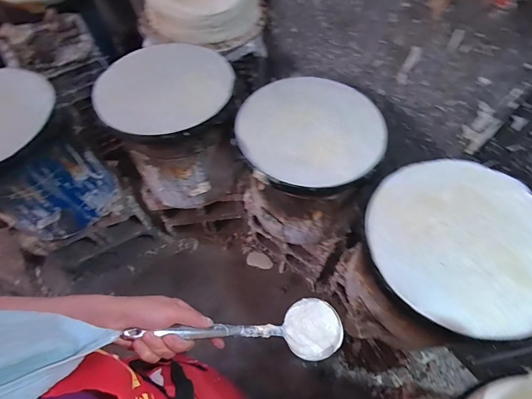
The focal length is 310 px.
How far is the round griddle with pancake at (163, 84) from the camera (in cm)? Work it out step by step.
Endpoints: (94, 108), (234, 71)
True span ≈ 41.4 cm
Apparent span = √((234 − 94)² + (108 − 71)²) = 145 px
Depth = focal length × true span ÷ apparent span = 310 × 41.4 ÷ 145 = 88.5 cm
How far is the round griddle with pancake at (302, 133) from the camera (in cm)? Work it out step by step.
Endpoints: (235, 133), (388, 134)
True span ≈ 40.1 cm
Apparent span = √((388 − 235)² + (134 − 133)²) = 153 px
Depth = focal length × true span ÷ apparent span = 310 × 40.1 ÷ 153 = 81.2 cm
